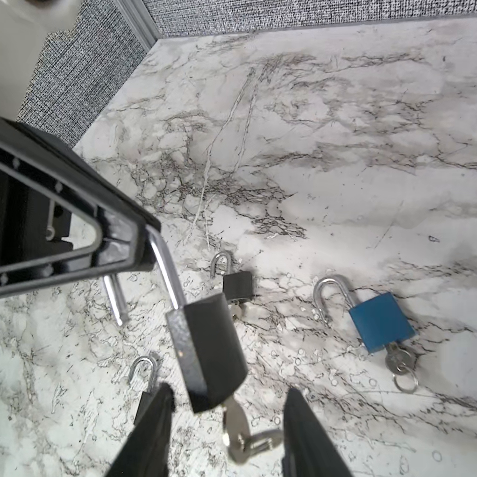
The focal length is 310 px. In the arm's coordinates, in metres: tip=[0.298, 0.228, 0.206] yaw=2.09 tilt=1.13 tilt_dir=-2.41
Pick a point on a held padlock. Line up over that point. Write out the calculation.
Held padlock: pixel (206, 352)
Going straight down, the gripper lands at: (226, 406)
Gap right in the image ≈ 0.002 m
Gap up in the image ≈ 0.010 m
Image right, in the arm's axes = (cos(yaw), sin(yaw)) = (cos(2.09), sin(2.09)) = (-0.496, 0.868)
Image up, in the arm's axes = (-sin(yaw), cos(yaw)) = (-0.868, -0.496)
Move = gap right × image right + gap up × image up = 0.002 × (-0.496, 0.868) + 0.010 × (-0.868, -0.496) = (-0.010, -0.003) m
Target = tip + move = (0.298, 0.228) + (-0.010, -0.003) = (0.288, 0.225) m
Distance to move = √((-0.010)² + (-0.003)²) = 0.010 m
Already lined up (within 0.02 m)? 0.010 < 0.02, so yes
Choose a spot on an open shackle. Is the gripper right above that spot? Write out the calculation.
Open shackle: pixel (167, 270)
Going straight down, the gripper lands at: (226, 406)
Gap right in the image ≈ -0.009 m
Gap up in the image ≈ 0.034 m
Image right, in the arm's axes = (cos(yaw), sin(yaw)) = (cos(2.09), sin(2.09)) = (-0.496, 0.868)
Image up, in the arm's axes = (-sin(yaw), cos(yaw)) = (-0.868, -0.496)
Move = gap right × image right + gap up × image up = -0.009 × (-0.496, 0.868) + 0.034 × (-0.868, -0.496) = (-0.025, -0.025) m
Target = tip + move = (0.298, 0.228) + (-0.025, -0.025) = (0.273, 0.203) m
Distance to move = √((-0.025)² + (-0.025)²) = 0.035 m
Lined up (within 0.02 m)? 0.035 ≥ 0.02, so no
